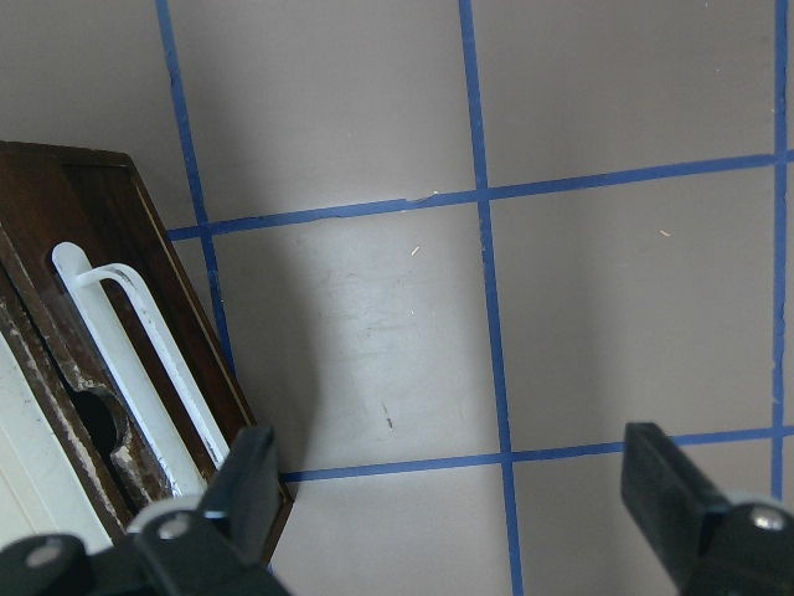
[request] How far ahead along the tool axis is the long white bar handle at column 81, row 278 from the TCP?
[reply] 7.1 in from the fingertips.
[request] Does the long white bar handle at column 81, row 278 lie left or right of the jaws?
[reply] The long white bar handle at column 81, row 278? left.
